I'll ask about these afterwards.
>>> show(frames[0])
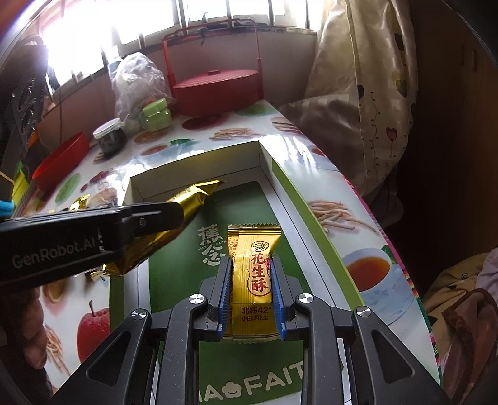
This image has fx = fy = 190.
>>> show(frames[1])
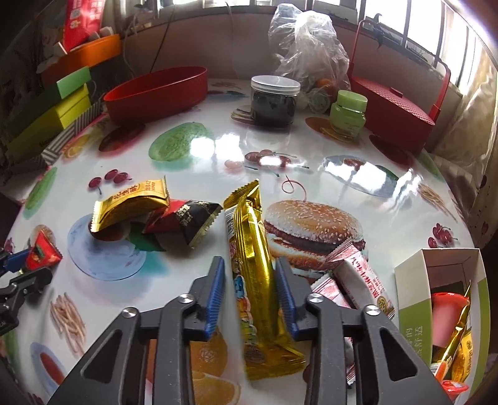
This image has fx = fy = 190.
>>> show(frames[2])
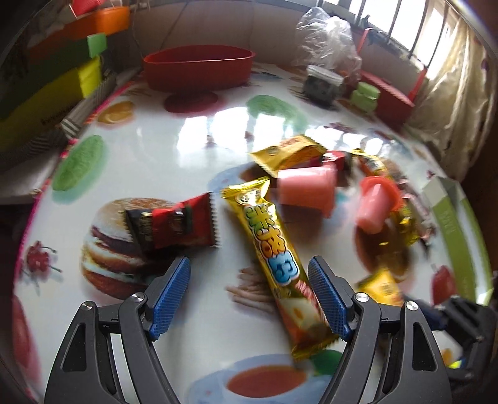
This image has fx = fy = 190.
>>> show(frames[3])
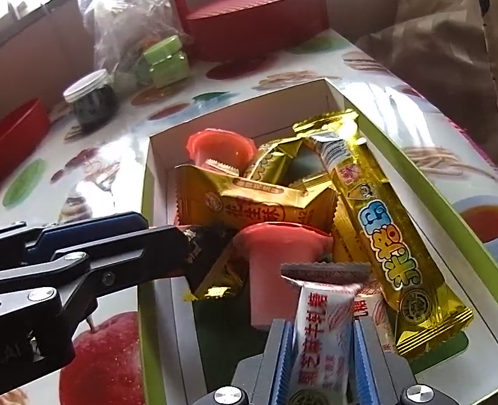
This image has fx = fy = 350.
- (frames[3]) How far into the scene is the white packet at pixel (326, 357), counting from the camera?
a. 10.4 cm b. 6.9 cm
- a.
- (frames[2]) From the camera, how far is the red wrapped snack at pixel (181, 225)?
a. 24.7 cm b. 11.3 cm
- b.
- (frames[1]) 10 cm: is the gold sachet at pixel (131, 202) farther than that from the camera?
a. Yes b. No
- a.
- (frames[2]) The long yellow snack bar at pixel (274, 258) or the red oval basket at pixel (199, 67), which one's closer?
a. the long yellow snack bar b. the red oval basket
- a.
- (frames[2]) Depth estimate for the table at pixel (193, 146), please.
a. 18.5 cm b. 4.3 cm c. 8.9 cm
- a.
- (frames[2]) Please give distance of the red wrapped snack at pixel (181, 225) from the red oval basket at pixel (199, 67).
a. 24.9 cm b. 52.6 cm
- a.
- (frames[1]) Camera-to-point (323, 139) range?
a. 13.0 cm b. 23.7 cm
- b.
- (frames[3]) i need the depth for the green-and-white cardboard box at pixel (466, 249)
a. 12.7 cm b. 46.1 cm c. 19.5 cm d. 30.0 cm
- a.
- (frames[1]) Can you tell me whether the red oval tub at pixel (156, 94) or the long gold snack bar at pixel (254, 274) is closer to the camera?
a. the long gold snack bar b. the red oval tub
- a.
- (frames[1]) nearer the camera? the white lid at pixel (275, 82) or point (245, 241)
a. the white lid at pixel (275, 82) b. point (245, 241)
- b.
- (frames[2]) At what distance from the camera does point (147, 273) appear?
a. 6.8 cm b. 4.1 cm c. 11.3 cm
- c.
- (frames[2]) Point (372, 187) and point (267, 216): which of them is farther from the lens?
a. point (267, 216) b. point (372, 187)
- b.
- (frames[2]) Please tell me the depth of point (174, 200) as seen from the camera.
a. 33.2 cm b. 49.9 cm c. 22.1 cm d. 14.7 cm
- d.
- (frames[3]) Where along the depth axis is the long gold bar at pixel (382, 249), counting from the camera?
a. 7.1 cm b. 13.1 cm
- b.
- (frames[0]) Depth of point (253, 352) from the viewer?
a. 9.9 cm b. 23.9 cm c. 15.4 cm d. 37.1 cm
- a.
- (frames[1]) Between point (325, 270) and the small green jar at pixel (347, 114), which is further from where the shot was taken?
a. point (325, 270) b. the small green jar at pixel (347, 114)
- b.
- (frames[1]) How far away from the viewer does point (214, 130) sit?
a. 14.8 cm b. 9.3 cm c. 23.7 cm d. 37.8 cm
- c.
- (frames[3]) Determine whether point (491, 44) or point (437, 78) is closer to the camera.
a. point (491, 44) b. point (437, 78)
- a.
